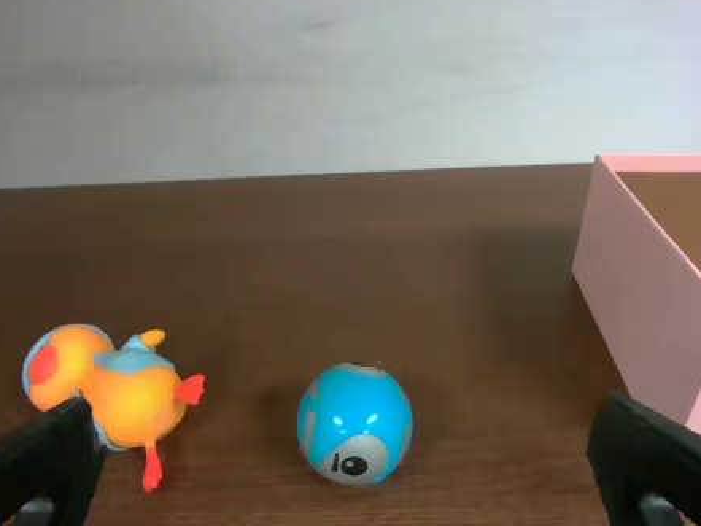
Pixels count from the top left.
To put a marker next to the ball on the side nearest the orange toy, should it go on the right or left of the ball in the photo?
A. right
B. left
B.
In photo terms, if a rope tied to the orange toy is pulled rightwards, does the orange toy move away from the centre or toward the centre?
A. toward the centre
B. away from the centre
A.
